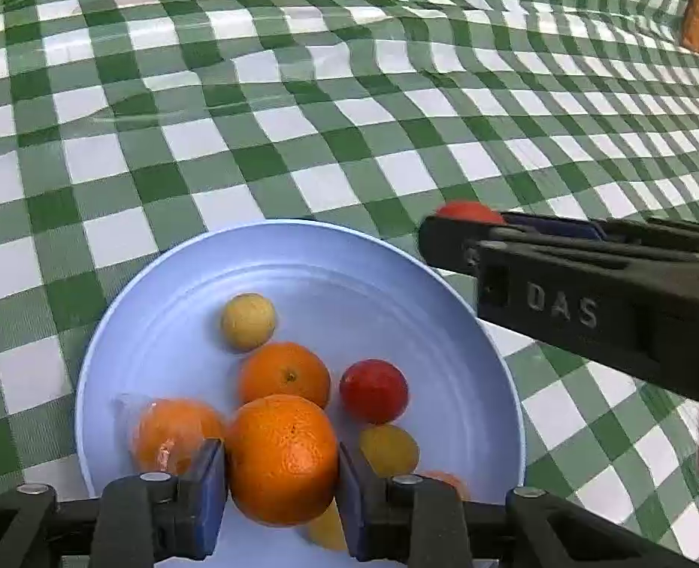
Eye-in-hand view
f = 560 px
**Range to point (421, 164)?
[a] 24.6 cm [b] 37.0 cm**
b

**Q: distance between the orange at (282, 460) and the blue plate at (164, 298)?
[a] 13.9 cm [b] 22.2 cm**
a

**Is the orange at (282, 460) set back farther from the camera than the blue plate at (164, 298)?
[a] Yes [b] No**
b

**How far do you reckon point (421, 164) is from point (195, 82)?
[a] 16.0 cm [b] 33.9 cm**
a

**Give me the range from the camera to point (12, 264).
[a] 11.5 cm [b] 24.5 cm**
b

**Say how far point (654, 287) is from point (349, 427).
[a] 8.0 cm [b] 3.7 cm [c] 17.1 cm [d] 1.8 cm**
c

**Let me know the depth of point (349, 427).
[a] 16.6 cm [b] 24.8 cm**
b

